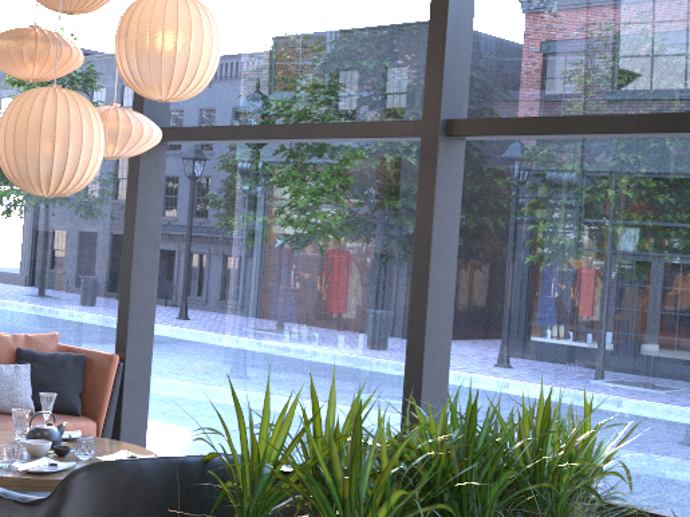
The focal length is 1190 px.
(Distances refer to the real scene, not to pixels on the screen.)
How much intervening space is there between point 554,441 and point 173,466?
142 cm

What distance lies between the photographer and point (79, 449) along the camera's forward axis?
5.11m

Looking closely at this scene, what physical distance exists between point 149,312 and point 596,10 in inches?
752

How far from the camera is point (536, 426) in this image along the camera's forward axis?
4.13m

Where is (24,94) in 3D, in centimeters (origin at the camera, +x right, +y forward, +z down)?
(-135, 490, -69)

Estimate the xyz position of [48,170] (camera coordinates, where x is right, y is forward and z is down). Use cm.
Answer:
(-123, 483, -36)

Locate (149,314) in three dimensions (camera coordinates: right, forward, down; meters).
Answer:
(-1.13, 6.77, 0.32)

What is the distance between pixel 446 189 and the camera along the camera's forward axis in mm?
5371

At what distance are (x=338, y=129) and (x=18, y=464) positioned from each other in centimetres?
218

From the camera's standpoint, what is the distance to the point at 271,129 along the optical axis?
605 cm

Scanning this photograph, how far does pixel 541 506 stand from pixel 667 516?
0.69m

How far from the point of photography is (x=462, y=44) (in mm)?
5398

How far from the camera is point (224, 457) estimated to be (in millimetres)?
3857

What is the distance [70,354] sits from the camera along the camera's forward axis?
6.65 m

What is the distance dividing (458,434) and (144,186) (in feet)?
10.1

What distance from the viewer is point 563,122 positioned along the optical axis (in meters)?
4.97

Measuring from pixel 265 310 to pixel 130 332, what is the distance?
928 millimetres

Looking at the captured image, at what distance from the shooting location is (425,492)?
150 inches
